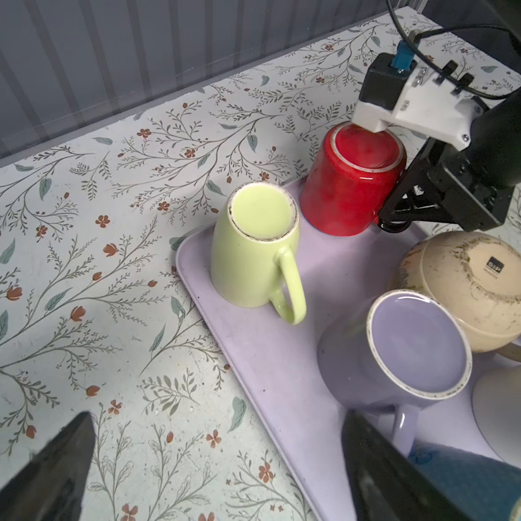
Q: Measured horizontally, which is nearer the right border of the photo: the green mug seen at (250, 257) or the red mug seen at (346, 189)?
A: The red mug
Q: Would it be a mistake to describe the red mug seen at (346, 189) as being to the left of the green mug seen at (250, 257) in this photo?
A: Yes
